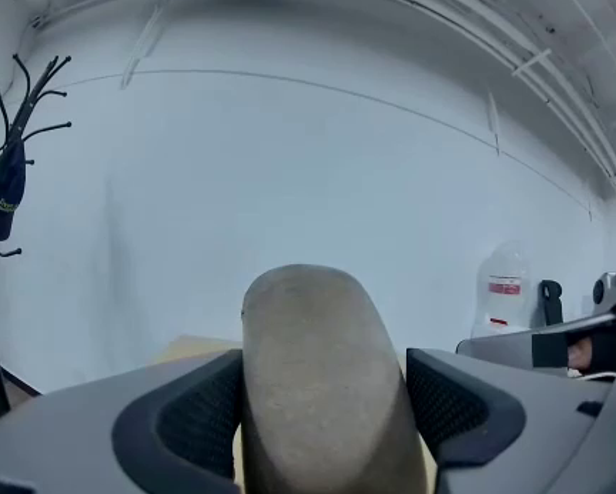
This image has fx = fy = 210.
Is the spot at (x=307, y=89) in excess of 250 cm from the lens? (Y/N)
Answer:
N
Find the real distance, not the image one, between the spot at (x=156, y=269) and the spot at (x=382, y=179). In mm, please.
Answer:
1365 mm
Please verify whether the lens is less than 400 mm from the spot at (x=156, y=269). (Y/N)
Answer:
N
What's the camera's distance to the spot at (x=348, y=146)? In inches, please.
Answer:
48.4 in
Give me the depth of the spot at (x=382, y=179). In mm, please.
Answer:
1243 mm
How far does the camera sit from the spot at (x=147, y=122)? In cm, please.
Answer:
105.5 cm
